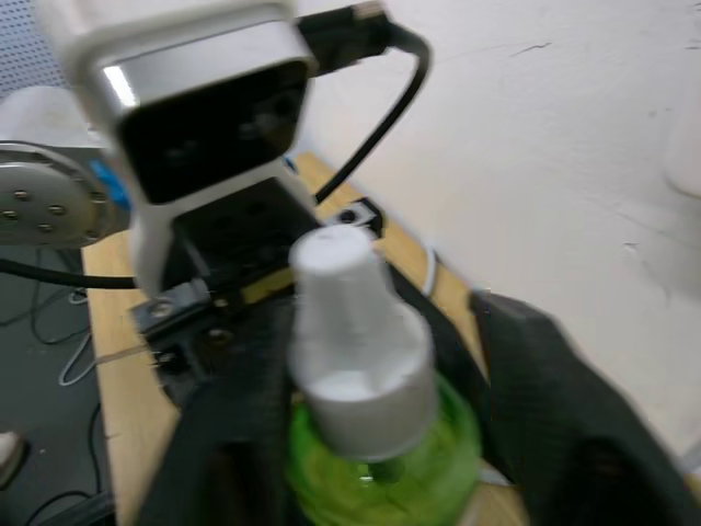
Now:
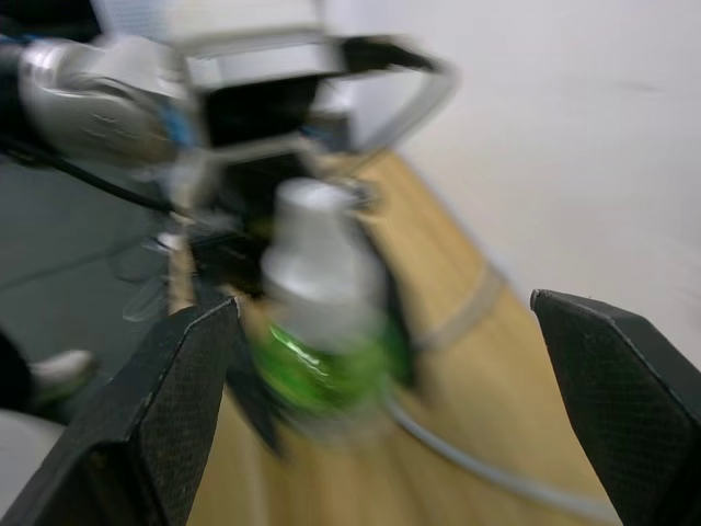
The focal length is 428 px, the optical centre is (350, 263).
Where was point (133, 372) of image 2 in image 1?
on the gripper
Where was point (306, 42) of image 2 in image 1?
moved
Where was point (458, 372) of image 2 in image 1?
hidden
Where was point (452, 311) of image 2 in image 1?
hidden
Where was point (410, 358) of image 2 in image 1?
moved
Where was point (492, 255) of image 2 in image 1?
[425, 240]
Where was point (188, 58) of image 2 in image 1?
moved
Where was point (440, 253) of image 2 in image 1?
hidden
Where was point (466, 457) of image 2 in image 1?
hidden
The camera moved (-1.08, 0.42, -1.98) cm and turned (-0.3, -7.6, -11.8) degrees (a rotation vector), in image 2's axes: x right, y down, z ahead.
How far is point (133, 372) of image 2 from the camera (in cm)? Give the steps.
Match in image 1: it moves with the camera, so can't triangulate
Depth by eye ≈ 6.6 cm
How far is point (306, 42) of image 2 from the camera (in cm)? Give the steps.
Match in image 1: it moved, so can't triangulate
Depth by eye ≈ 12.3 cm
